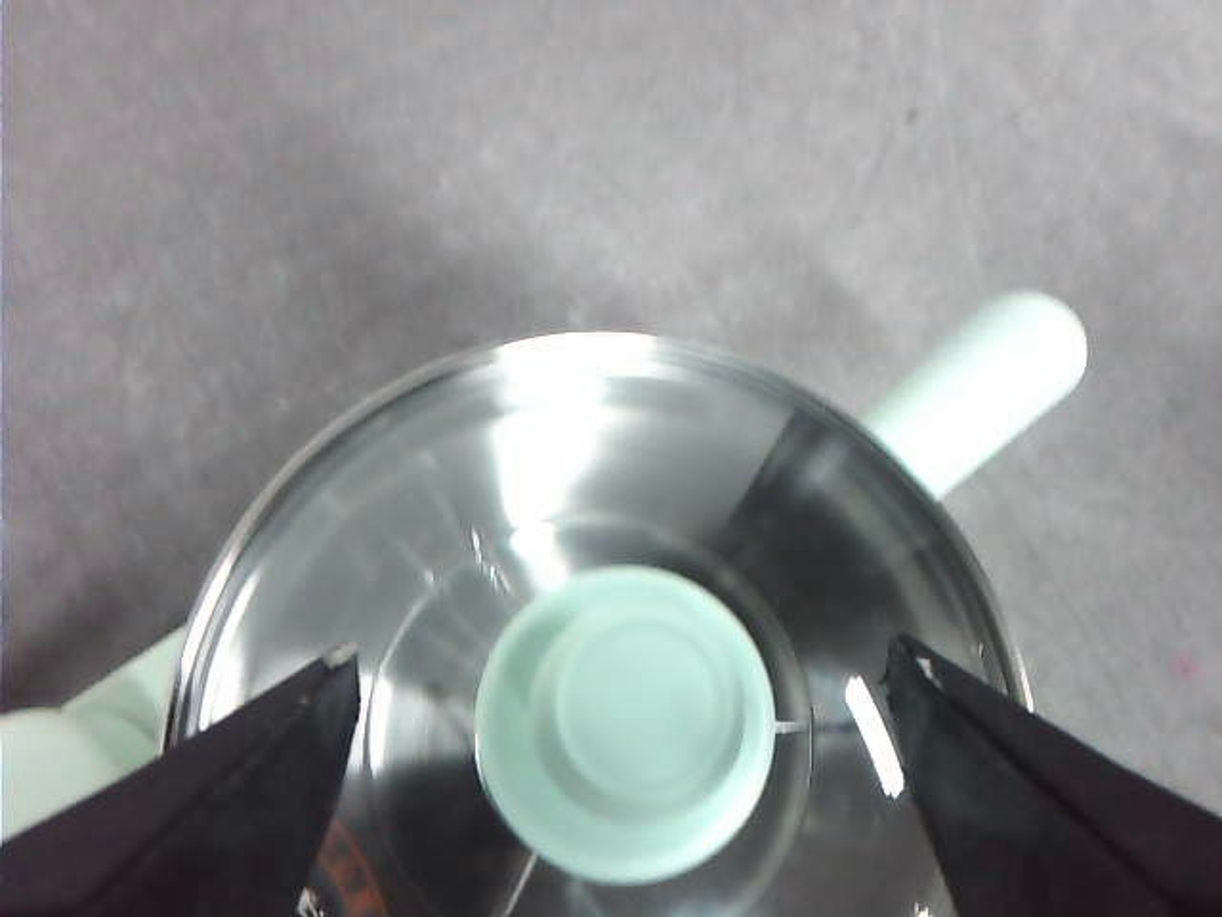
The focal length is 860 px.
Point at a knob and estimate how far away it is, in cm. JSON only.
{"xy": [629, 723], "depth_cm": 12.1}
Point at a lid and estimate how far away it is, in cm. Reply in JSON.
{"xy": [556, 461], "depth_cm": 19.4}
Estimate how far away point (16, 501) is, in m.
0.307
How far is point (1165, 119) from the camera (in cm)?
40.9
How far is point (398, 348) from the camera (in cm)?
33.8
